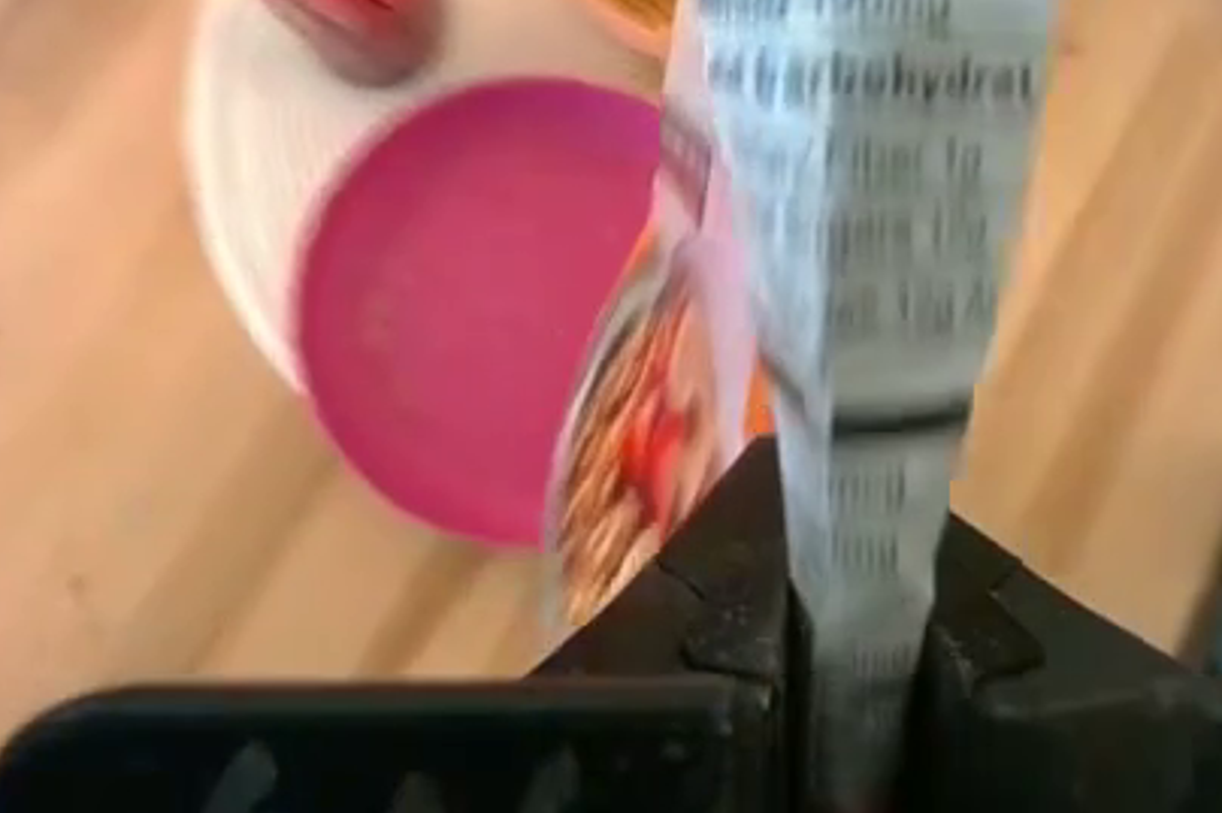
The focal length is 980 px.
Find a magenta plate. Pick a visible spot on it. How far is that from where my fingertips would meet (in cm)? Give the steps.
Where the fingertips would meet: pixel (807, 480), depth: about 11.0 cm
Magenta plate: pixel (467, 300), depth: about 41.8 cm
Ahead = object depth - fingertip depth = 41.8 - 11.0 = 30.8 cm
Right of the fingertips: about -11.6 cm
Down from the fingertips: about -2.3 cm
Distance = sqrt(ahead^2 + right^2 + down^2) = sqrt(30.8^2 + (-11.6)^2 + (-2.3)^2) = 33.0 cm
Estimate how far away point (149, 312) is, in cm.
40.2
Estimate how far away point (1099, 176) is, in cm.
48.3
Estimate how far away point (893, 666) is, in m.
0.069
